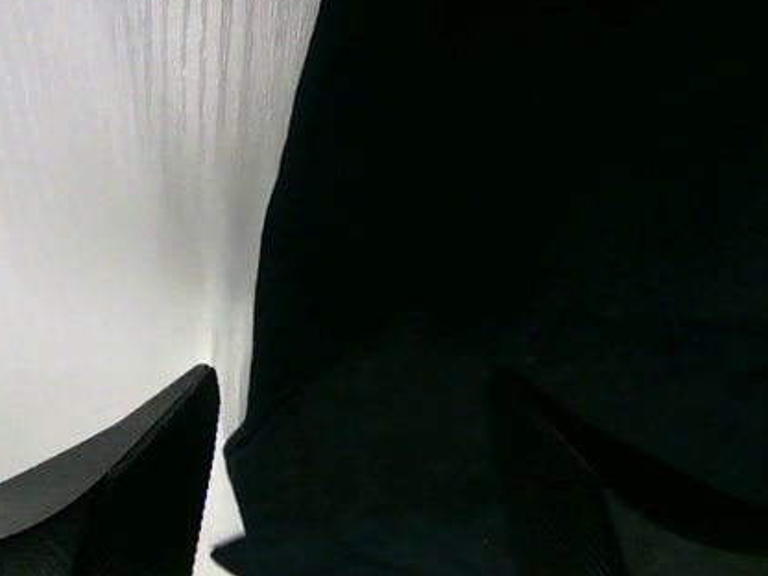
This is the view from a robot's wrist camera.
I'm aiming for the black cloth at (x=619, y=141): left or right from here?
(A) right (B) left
(A)

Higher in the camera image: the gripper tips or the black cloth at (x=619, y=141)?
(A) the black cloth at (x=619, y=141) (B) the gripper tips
(A)

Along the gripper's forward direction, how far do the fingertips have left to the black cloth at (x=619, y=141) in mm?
16mm

